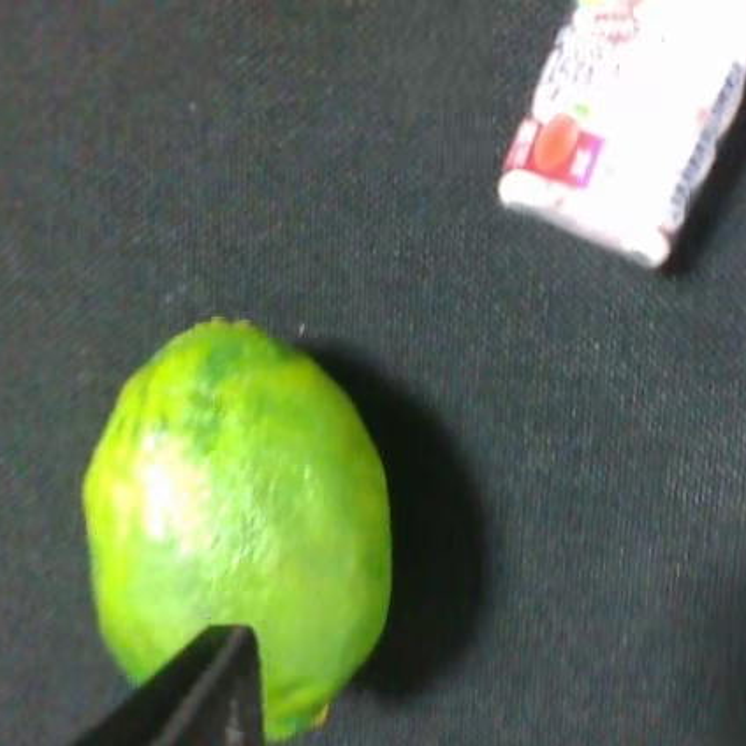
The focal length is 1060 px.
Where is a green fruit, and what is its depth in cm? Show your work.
Position in the image: (238, 511)
Edge pixels: (90, 461), (390, 588)
Apparent size = sqrt((390 - 90)^2 + (588 - 461)^2) = 326 px
Real size: about 6.7 cm
Depth = focal length * real size / apparent size = 1060 * 6.7 / 326 = 21.8 cm
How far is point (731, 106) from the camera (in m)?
0.216
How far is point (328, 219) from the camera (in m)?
0.249
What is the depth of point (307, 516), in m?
0.209
